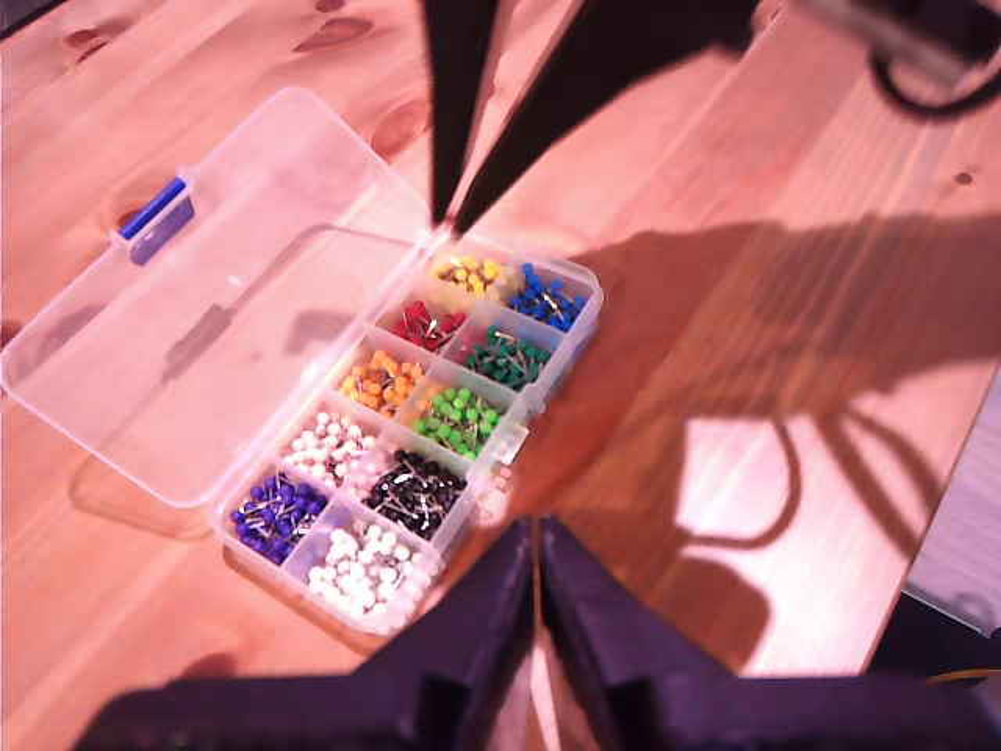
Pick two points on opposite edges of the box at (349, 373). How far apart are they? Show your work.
Real span ≈ 12.7 cm
Opposite edges: (122, 228), (496, 467)
Span in pixels = sqrt((496 - 122)^2 + (467 - 228)^2) = 444 px
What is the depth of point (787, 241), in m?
0.246
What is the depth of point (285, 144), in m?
0.300
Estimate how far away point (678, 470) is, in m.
0.208
